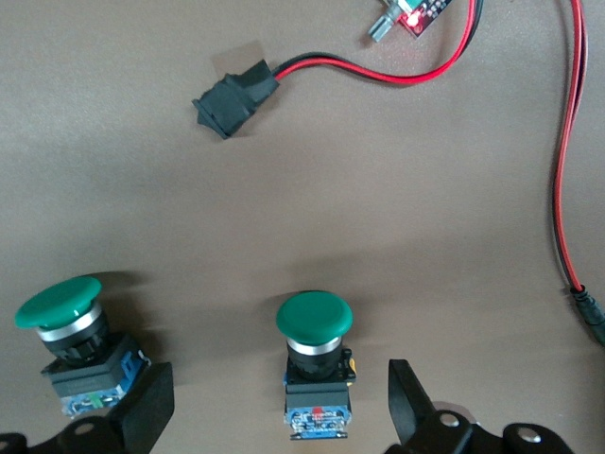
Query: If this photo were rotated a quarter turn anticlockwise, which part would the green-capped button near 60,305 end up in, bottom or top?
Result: bottom
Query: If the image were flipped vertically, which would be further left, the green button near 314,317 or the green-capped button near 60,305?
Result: the green-capped button
